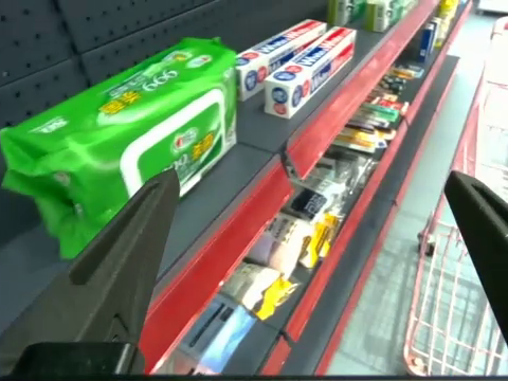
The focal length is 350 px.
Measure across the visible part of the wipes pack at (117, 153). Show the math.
Actual size ≈ 19.3 cm
Opposite edges: (30, 197), (237, 94)
Size in pixels = √((237 - 30)² + (197 - 94)²) = 231 px
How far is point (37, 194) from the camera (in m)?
0.22
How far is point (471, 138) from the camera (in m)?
0.86
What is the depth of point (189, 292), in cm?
27.8
